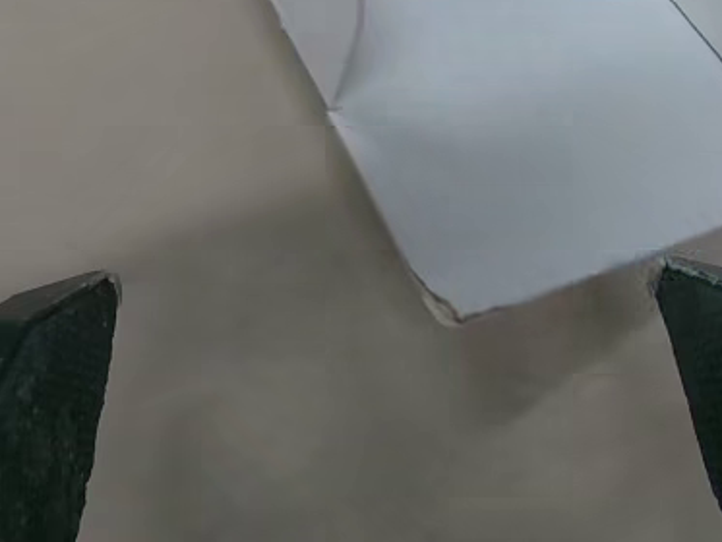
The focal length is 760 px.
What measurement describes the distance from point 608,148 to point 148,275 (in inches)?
3.23

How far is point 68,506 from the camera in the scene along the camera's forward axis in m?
0.081

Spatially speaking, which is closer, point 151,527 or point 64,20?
point 151,527

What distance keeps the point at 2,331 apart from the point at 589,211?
0.301 feet

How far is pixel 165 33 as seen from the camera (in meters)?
0.147

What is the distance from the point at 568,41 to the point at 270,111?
0.058 m

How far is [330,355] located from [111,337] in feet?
0.125

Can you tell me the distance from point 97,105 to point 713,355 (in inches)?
4.39

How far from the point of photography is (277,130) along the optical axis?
14.0 centimetres

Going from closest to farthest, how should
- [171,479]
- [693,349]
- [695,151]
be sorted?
[693,349]
[171,479]
[695,151]

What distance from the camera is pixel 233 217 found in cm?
13.2

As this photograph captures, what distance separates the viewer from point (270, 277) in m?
0.128

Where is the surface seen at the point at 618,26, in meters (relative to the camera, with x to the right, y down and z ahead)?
(0.050, -0.048, 0.146)

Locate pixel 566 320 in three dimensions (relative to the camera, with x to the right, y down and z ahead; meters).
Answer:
(0.034, 0.008, 0.128)

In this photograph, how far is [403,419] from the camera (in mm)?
120

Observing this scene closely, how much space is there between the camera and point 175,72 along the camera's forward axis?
143 millimetres

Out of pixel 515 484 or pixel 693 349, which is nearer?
pixel 693 349

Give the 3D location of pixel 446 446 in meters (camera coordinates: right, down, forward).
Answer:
(0.013, 0.027, 0.119)

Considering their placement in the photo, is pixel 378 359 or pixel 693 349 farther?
pixel 378 359

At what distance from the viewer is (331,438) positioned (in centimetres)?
11.9

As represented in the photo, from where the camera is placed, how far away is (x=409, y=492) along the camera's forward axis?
11.6 cm

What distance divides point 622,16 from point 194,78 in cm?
8.5

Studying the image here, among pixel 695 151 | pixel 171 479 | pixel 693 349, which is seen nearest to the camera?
pixel 693 349
